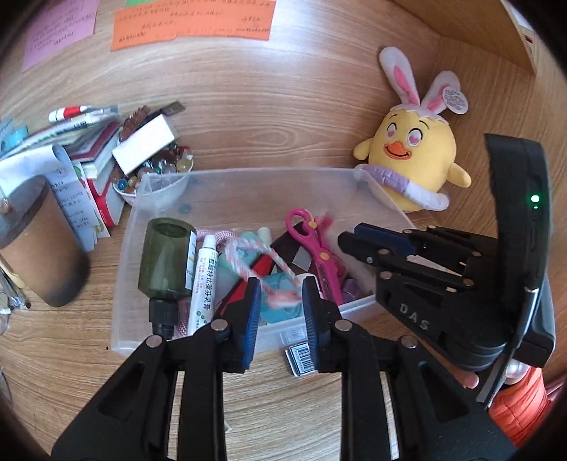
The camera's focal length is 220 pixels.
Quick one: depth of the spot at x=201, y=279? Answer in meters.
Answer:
~0.141 m
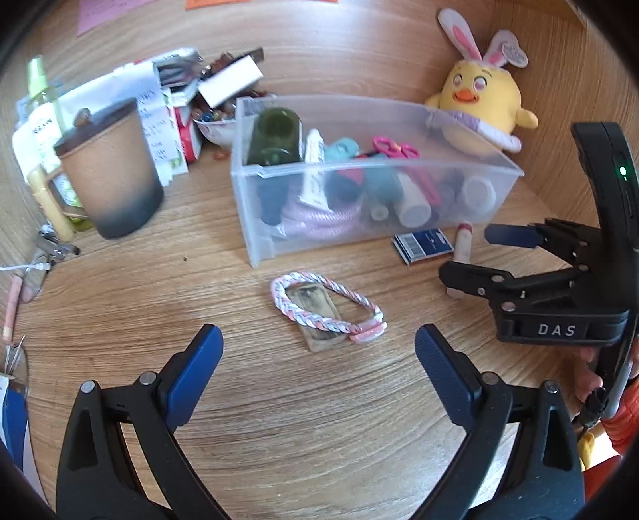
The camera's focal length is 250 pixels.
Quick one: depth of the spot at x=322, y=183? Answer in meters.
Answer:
~0.135 m
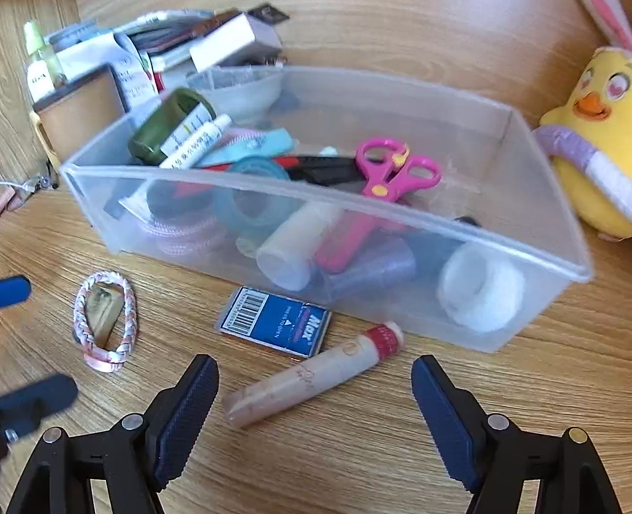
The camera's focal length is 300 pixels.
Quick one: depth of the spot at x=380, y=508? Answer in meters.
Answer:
~0.089 m
